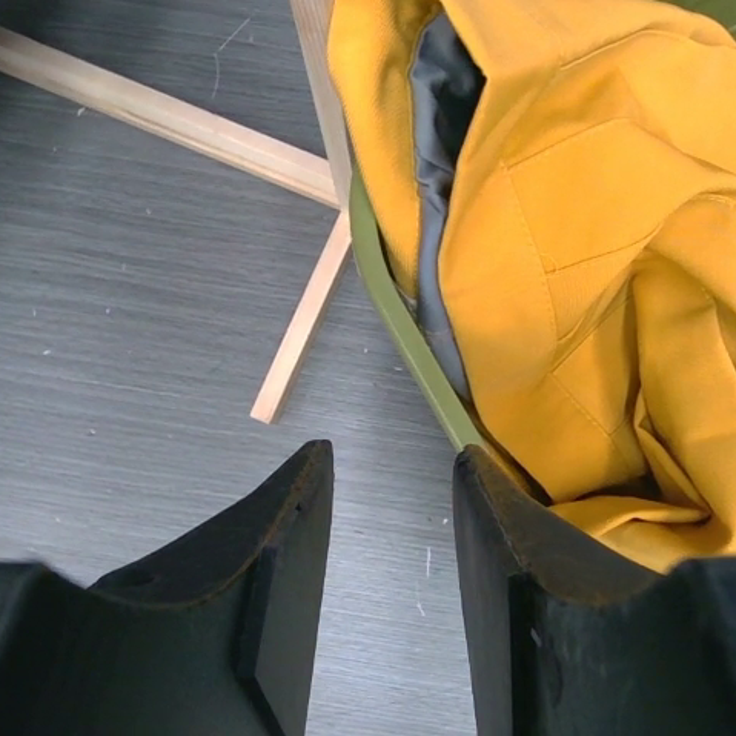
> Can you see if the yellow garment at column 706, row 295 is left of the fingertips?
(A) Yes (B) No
B
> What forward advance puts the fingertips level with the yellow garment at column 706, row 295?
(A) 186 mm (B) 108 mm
B
